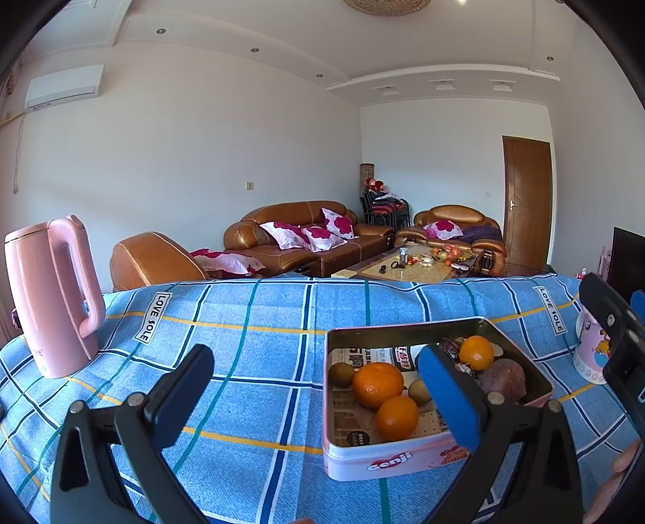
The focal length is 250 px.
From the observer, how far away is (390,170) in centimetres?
398.3

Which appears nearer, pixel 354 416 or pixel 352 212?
pixel 354 416

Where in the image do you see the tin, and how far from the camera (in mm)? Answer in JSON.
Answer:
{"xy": [403, 456], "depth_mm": 121}

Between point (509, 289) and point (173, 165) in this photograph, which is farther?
point (173, 165)

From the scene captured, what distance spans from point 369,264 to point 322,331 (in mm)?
1522

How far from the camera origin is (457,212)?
318.0 centimetres

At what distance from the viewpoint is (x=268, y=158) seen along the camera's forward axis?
2.716m

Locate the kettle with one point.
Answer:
(48, 298)

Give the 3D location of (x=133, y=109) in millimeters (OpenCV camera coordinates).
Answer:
(-1648, -1511, 1385)

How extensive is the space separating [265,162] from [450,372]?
9.947 ft

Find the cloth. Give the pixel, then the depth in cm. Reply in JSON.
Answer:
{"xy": [258, 363], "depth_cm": 27.3}

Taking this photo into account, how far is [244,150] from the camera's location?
8.032ft

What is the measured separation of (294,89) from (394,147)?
6.732 feet

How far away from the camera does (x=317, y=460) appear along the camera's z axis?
0.503 ft

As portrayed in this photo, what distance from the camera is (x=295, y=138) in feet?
9.749

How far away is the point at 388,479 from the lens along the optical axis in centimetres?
13.0

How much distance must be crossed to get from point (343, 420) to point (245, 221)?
2.504 meters

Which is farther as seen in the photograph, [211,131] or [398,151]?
[398,151]

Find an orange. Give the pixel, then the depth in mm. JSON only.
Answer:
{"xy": [475, 353], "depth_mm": 194}

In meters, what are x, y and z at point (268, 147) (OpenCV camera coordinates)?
(-0.569, -1.562, 2.679)

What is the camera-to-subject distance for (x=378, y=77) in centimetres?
270.1
